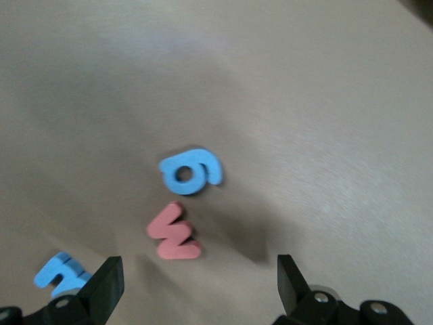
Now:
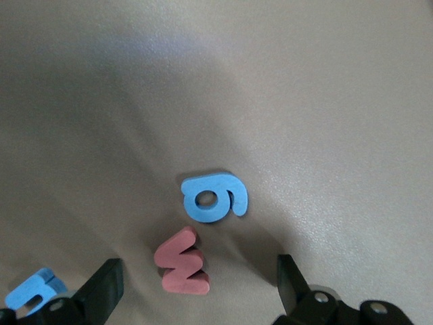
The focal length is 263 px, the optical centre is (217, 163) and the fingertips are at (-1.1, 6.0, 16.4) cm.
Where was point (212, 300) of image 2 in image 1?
[205, 263]
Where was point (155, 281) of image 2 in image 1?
[152, 250]
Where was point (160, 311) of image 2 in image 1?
[161, 277]
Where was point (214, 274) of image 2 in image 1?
[203, 239]
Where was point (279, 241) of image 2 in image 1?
[260, 209]
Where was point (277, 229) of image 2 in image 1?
[256, 196]
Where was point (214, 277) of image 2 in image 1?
[204, 242]
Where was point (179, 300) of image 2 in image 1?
[175, 265]
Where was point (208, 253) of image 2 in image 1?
[194, 221]
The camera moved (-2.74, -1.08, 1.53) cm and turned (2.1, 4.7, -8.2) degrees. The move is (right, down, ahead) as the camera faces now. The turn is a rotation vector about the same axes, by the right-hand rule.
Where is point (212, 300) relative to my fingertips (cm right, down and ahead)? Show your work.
Match in image 1: (205, 263)
Lens distortion: small
Corrected for the turn = (205, 263) rotated by (-2.1, -4.7, 8.2) degrees = (168, 271)
Disparity in x = 168 − 212 = -44 px
Pixels from centre = 168 − 217 = -49 px
Depth = (focal length × move right − pixels from centre × move ahead) / disparity = (263 × (-2.74) − (-49) × 1.53) / (-44) = (-720.62 − (-74.97)) / (-44) = -645.65 / (-44) = 14.7 cm
Right of the camera = (x − centre x) × depth / focal length = (212 − 217) × 14.7 / 263 = -0.3 cm
Down from the camera = (y − centre y) × depth / focal length = (300 − 163) × 14.7 / 263 = 7.7 cm
Offset = (right, down, depth) − fingertips = (-0.3, 7.7, 14.7) − (-1.1, 6.0, 16.4) = (0.8, 1.7, -1.7) cm
Between the fingers? maybe
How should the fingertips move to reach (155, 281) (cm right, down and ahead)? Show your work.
Match in image 1: (152, 250)
Lens distortion: small
Corrected for the turn = (152, 250) rotated by (-2.1, -4.7, 8.2) degrees = (115, 251)
Disparity in x = 115 − 155 = -40 px
Pixels from centre = 115 − 217 = -102 px
Depth = (focal length × move right − pixels from centre × move ahead) / disparity = (263 × (-2.74) − (-102) × 1.53) / (-40) = (-720.62 − (-156.06)) / (-40) = -564.56 / (-40) = 14.1 cm
Right of the camera = (x − centre x) × depth / focal length = (155 − 217) × 14.1 / 263 = -3.3 cm
Down from the camera = (y − centre y) × depth / focal length = (281 − 163) × 14.1 / 263 = 6.3 cm
Offset = (right, down, depth) − fingertips = (-3.3, 6.3, 14.1) − (-1.1, 6.0, 16.4) = (-2.2, 0.3, -2.3) cm
Between the fingers? maybe
